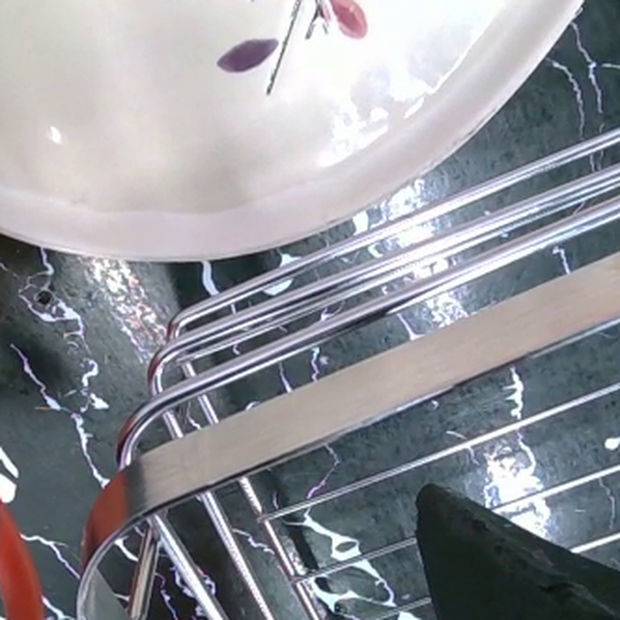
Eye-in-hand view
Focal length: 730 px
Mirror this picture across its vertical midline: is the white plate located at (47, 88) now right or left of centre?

Right.

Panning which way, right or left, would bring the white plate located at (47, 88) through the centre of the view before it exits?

Left.

